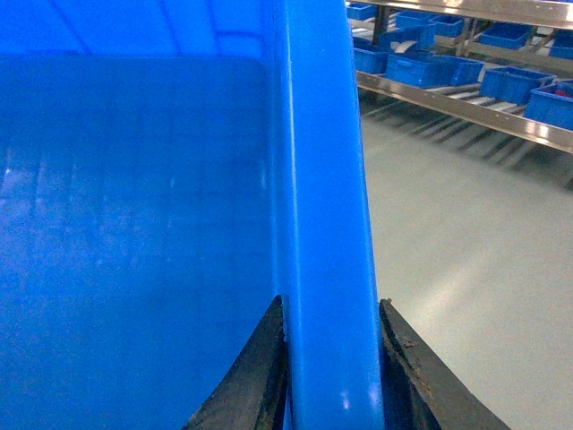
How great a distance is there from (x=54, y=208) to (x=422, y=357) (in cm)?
24.5

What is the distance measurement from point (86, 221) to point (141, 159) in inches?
2.11

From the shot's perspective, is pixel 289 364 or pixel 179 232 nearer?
pixel 289 364

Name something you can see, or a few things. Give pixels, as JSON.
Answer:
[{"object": "silvery roller rack", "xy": [466, 103]}]

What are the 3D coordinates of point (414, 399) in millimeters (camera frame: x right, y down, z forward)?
(24, 35, 70)

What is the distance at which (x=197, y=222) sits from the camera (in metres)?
0.230

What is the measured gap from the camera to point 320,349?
0.226 feet

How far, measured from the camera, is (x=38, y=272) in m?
0.220

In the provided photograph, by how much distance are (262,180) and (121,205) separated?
0.093 m

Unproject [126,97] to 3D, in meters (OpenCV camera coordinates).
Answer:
(-0.118, -0.089, 0.256)

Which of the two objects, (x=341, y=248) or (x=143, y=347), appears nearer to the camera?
(x=341, y=248)

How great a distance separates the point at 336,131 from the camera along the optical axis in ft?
0.261

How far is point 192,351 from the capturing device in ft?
0.680

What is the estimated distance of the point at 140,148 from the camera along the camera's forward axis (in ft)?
0.795

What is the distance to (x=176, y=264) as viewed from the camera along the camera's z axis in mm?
222

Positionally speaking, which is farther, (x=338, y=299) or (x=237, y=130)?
(x=237, y=130)

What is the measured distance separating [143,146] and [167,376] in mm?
148

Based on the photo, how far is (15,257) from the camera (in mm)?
221
